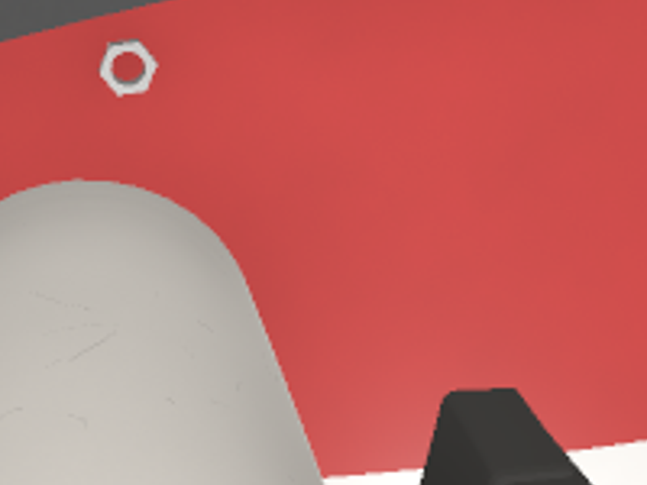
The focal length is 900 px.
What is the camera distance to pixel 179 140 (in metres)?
0.178

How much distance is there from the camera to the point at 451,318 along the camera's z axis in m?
0.209

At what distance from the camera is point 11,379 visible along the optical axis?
0.104 metres

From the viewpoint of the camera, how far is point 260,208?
0.615 feet

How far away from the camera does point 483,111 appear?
0.631ft

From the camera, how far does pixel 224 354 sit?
0.126 metres

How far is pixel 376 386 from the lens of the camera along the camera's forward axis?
0.211 m

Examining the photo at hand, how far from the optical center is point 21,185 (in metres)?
0.173
